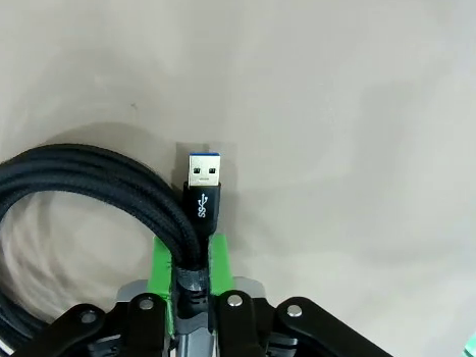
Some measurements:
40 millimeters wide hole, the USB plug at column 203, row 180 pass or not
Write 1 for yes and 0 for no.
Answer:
1
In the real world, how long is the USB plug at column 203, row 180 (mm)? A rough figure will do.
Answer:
approximately 34 millimeters
